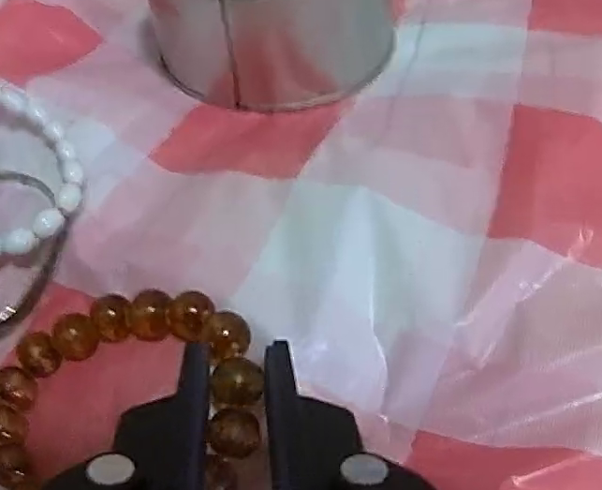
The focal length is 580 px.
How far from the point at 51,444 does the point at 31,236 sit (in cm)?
6.5

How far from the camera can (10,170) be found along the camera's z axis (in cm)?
17.1

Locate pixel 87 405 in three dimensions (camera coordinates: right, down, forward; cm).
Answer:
(-5.1, 4.0, 13.0)

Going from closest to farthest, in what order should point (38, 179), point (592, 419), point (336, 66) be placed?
point (592, 419) < point (38, 179) < point (336, 66)

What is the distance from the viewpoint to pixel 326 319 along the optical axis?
0.142 m

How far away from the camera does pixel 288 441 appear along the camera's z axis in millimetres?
90

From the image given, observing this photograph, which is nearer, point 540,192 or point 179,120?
point 540,192

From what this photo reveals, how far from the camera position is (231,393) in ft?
0.399

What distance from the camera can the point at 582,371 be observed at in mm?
127

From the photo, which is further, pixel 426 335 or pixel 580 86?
pixel 580 86

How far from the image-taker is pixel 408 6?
0.231m

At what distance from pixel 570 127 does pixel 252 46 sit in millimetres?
108

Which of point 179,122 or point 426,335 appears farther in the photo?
point 179,122

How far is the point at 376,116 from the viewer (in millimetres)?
186

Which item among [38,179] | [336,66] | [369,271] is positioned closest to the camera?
[369,271]

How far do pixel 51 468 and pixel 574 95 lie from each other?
19.3 cm

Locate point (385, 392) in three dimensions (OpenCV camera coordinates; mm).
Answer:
(21, 35, 135)

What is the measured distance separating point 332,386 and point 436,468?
32mm

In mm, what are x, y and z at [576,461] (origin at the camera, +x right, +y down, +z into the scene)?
(64, 50, 116)

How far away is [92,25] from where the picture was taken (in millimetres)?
223

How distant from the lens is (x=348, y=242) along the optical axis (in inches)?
6.01

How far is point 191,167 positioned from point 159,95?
0.043 metres
